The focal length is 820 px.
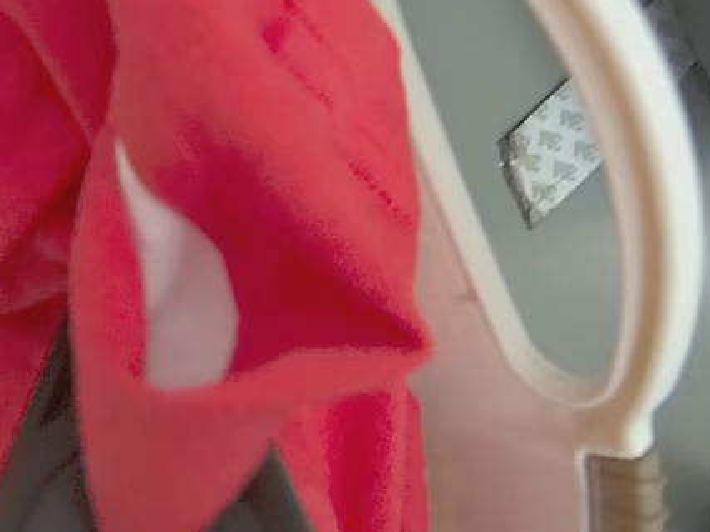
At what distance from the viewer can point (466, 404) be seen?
169mm

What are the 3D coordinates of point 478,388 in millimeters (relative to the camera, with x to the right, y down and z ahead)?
(22, 23, 166)

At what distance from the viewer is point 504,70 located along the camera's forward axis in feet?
1.30

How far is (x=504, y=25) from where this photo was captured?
396 mm

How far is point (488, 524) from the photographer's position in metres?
0.17

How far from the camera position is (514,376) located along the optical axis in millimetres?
158

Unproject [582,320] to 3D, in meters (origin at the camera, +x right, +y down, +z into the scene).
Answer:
(0.107, 0.026, 0.442)

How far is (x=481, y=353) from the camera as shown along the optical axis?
16.3 centimetres

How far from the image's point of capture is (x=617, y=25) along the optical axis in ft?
0.38

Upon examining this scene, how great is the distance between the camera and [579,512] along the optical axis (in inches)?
6.19

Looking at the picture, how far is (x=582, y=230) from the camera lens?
0.44 m
